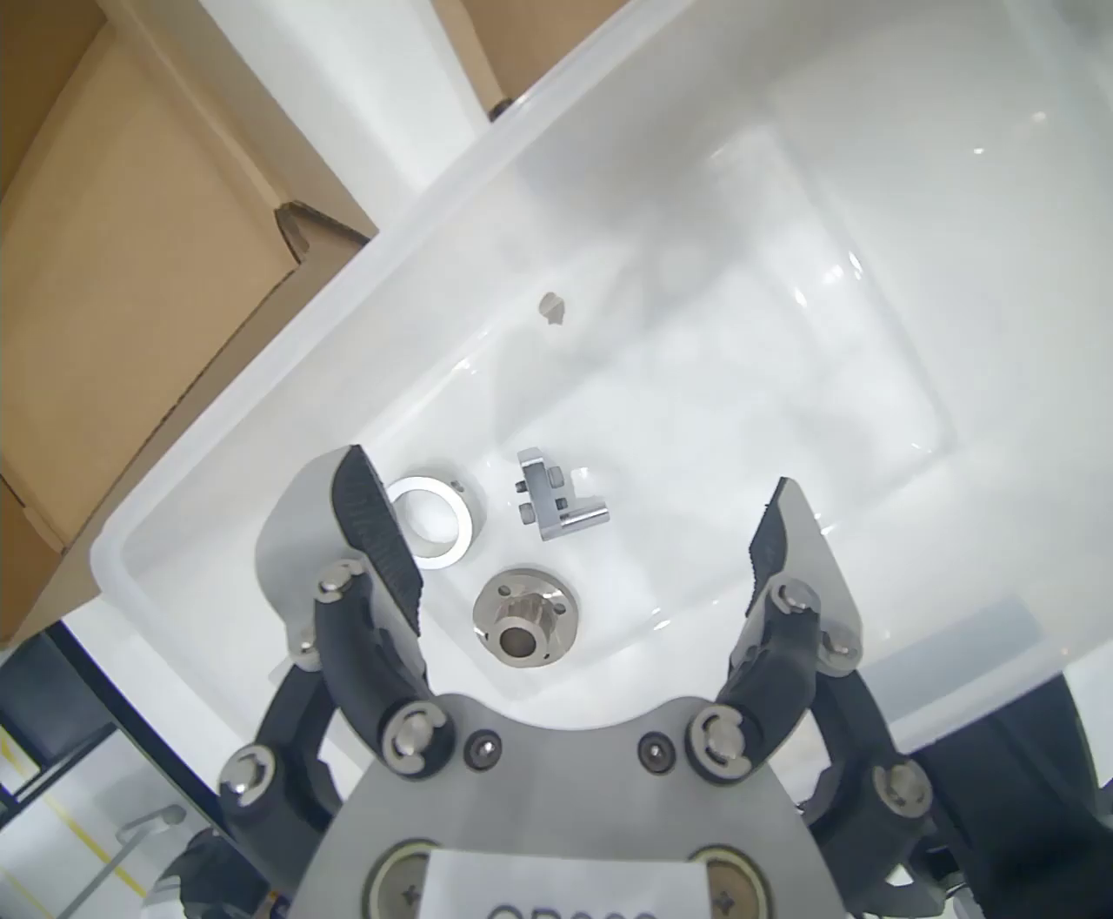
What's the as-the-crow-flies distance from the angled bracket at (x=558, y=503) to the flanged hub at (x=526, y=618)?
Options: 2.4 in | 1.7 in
2.4 in
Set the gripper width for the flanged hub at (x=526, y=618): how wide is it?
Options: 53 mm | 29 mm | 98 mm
53 mm
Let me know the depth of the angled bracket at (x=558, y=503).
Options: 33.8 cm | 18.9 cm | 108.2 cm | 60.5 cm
18.9 cm
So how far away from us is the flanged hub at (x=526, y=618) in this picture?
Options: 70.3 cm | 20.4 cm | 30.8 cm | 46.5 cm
20.4 cm
